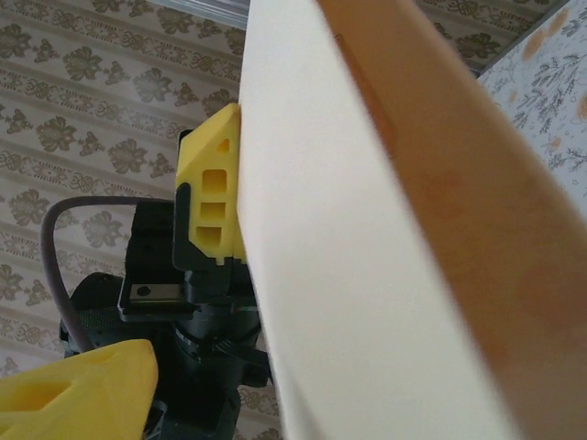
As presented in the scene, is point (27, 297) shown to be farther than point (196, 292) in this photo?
Yes

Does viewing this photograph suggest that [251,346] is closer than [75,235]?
Yes

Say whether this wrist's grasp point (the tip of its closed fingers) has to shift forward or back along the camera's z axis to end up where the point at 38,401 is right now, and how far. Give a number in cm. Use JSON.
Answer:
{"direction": "back", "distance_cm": 2.2}

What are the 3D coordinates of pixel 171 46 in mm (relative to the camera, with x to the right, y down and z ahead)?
(-237, -331, 677)

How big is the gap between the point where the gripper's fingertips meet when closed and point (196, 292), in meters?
0.082

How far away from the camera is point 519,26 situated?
0.530 metres

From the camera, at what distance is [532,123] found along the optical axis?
41.5 centimetres

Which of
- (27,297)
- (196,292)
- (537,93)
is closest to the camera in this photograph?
(196,292)

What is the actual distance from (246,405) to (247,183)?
24.12 inches

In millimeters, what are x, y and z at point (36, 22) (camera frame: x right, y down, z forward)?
(-488, -371, 666)

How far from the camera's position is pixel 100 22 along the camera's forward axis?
2.207 feet

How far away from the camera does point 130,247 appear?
7.20 inches

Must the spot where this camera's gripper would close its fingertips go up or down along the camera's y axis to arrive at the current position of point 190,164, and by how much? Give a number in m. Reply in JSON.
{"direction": "up", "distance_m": 0.057}

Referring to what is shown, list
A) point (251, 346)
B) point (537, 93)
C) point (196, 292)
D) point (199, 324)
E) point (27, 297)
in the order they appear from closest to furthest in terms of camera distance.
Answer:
point (196, 292), point (199, 324), point (251, 346), point (537, 93), point (27, 297)

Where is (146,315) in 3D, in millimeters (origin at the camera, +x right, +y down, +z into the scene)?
(-72, 46, 171)

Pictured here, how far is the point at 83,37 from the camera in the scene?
2.195 feet

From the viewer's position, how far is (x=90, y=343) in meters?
0.214

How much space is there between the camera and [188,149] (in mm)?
149

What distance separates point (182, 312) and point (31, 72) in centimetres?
72.5

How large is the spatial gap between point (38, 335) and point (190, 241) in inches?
25.88

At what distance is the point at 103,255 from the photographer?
64.2 cm

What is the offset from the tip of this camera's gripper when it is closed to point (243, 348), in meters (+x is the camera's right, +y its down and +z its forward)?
(-0.032, 0.039, 0.115)

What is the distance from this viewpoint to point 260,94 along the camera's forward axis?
0.110 meters

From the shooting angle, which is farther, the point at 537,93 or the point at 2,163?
the point at 2,163

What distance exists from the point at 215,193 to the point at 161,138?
577 mm

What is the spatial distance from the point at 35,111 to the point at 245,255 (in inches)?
27.90

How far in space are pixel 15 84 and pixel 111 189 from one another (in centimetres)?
26.6
